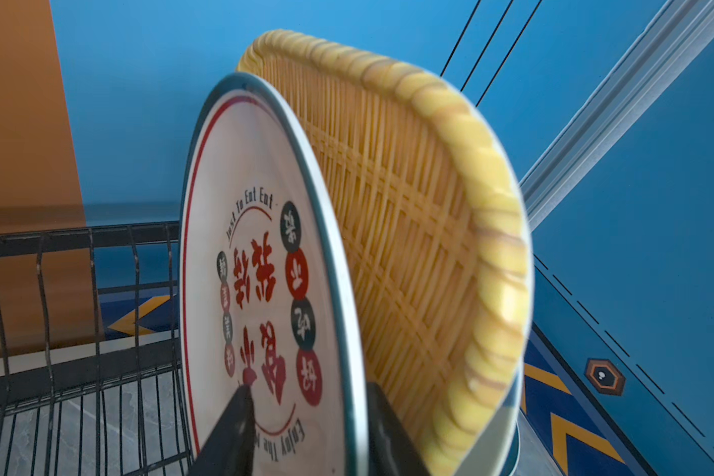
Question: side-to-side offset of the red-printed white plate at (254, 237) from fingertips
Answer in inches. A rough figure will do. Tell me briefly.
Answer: About 1 in left.

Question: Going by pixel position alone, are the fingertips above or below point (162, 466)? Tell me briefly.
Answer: The fingertips appear above point (162, 466) in the photo.

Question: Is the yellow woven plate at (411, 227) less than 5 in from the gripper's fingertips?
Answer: Yes

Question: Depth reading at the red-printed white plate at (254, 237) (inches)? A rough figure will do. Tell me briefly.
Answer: Estimated at 6 in.

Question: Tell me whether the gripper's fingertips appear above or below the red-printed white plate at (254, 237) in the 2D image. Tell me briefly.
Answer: The gripper's fingertips appear below the red-printed white plate at (254, 237) in the 2D image.

